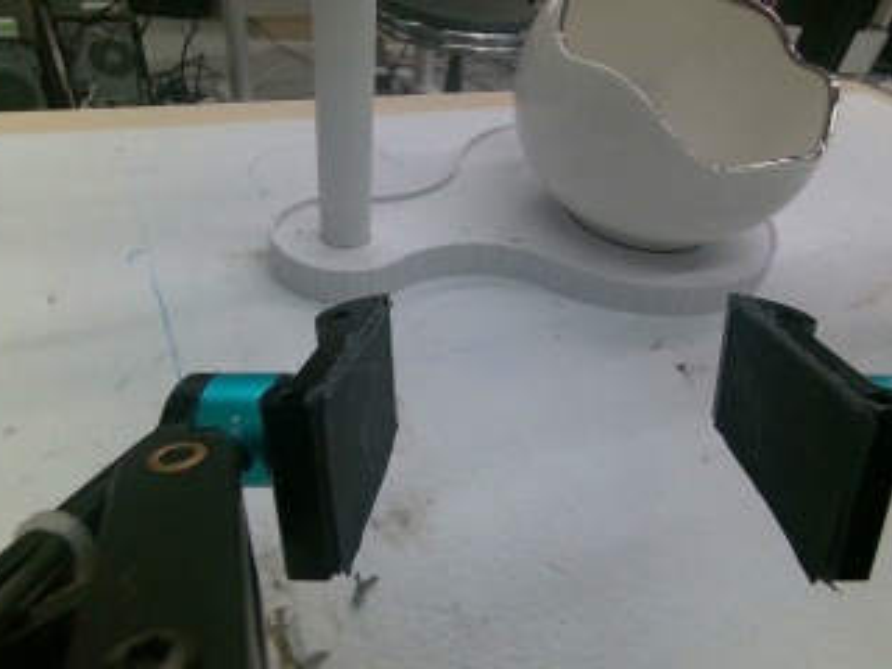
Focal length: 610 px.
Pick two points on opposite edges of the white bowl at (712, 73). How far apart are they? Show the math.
Real size ≈ 13.1 cm
Edge pixels: (517, 125), (832, 125)
Size in the image = 832 - 517 = 315 px
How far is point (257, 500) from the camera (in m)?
0.170
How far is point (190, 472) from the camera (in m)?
0.067
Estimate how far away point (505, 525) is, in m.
0.175
